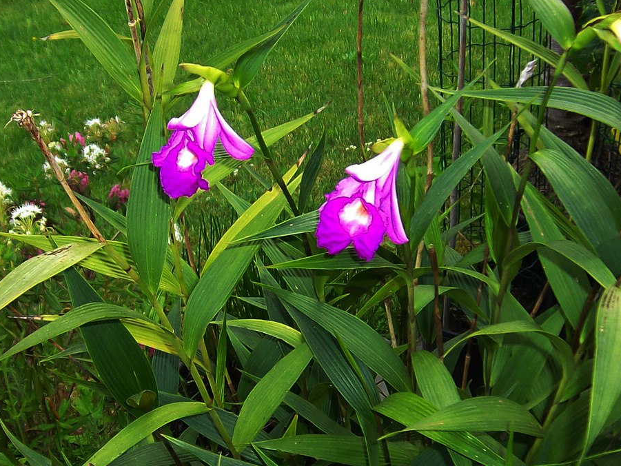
Question: Where along the depth axis is the thin bamboo stake near <423, 68>, counting from the camera?
Answer: 79.0 cm

Question: How far is the thin bamboo stake near <423, 68> located from the small pink flower near <364, 207>?
Answer: 26.7 cm

Question: Tell me the distance from the camera to the small pink flower near <364, 207>.
Answer: 58.2 cm

Question: Depth to the surface at <504, 371>, please.
Answer: 77.4 cm

Question: Can you tell how far the surface at <180, 138> is from the camera?
Answer: 58.5 cm

Question: Give me the range from the camera to the surface at <555, 16>.
Answer: 60.6 cm

Question: What is the distance between the surface at <504, 371> and the surface at <153, 247>, measured point to point?
Answer: 33.4 cm

Question: How far away from the viewer does the surface at <153, 247> sit?
Answer: 63.1 cm

